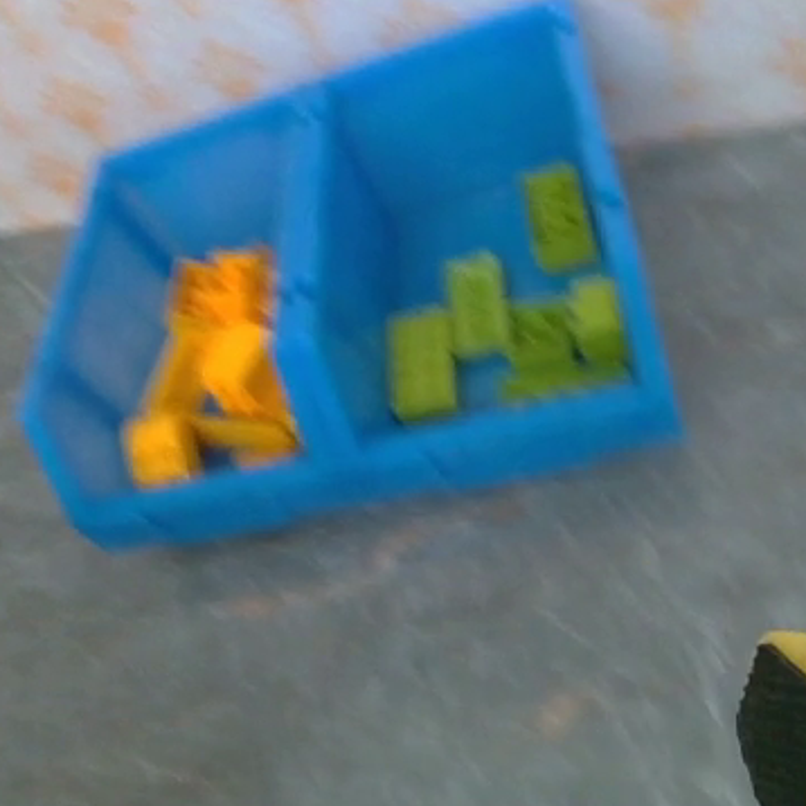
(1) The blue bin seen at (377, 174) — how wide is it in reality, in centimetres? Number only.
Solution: 30.3
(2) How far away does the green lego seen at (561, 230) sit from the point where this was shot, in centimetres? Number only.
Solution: 49.2
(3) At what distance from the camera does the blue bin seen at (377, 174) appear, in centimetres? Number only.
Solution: 55.2
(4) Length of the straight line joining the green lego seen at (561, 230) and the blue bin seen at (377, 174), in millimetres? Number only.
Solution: 126
